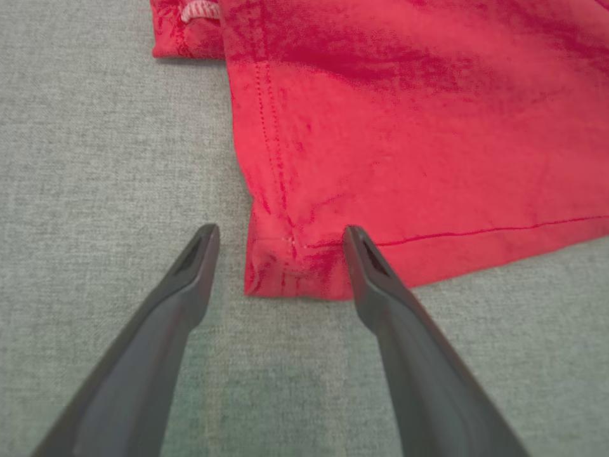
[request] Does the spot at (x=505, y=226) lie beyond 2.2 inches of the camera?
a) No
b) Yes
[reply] b)
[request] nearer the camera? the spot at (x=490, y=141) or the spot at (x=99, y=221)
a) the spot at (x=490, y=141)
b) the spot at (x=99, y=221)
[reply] b)
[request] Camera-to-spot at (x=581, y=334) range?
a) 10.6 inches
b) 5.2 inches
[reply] b)
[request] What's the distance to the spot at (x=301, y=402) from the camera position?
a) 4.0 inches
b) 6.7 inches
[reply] a)
